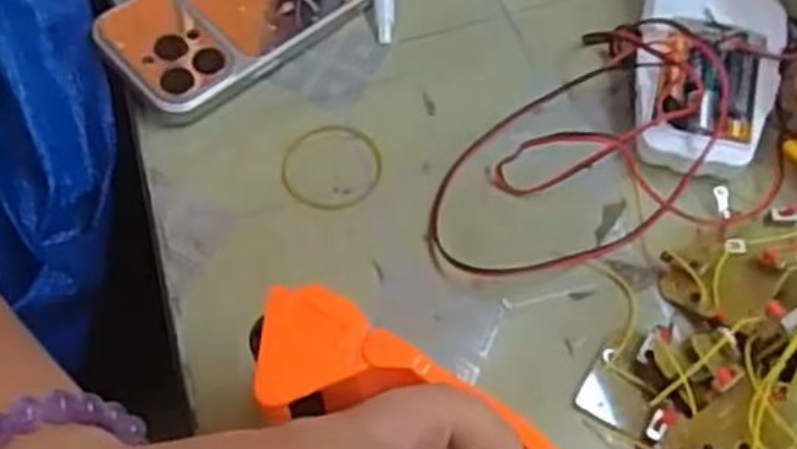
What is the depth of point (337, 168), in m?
0.436
